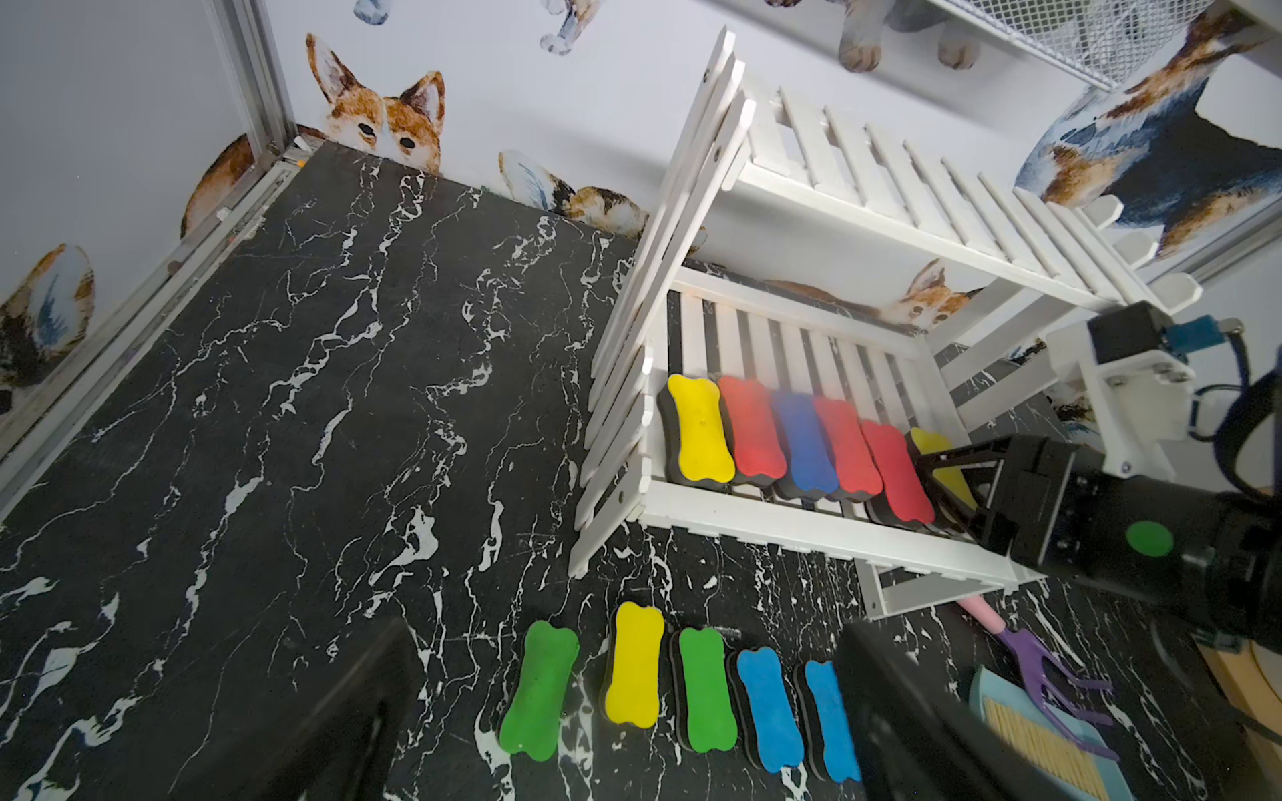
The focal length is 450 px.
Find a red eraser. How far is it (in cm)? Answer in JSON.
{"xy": [905, 504], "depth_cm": 29.8}
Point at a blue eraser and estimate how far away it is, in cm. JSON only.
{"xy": [808, 482], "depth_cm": 28.2}
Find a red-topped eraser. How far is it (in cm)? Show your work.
Position in the image: (852, 460)
Edges: (839, 399), (861, 501)
Size in pixels = √((861 − 839)² + (501 − 399)²) = 104 px
Physical size ≈ 7.1 cm
Distance from the camera = focal length × physical size / size in pixels = 450 × 7.1 / 104 = 30.7 cm
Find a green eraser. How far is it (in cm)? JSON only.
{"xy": [531, 721], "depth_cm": 28.5}
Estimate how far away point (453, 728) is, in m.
0.29
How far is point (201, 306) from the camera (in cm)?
38.3
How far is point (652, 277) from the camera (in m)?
0.30
